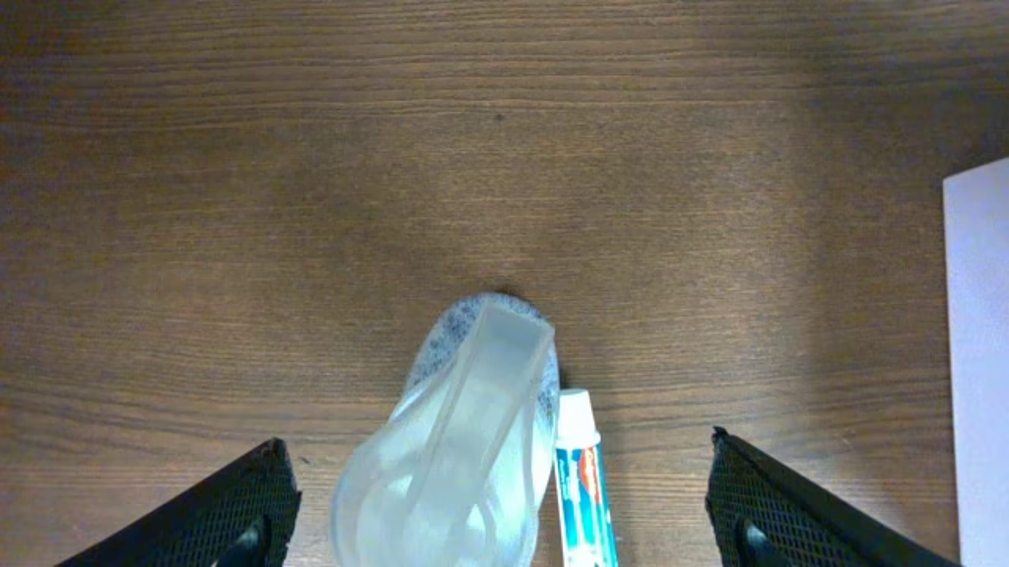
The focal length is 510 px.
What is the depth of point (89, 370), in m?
0.265
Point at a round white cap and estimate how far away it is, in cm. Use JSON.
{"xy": [576, 422], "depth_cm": 22.4}
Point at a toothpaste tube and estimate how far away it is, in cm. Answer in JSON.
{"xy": [579, 474], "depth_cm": 22.2}
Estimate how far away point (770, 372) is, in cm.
23.9
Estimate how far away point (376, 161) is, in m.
0.260
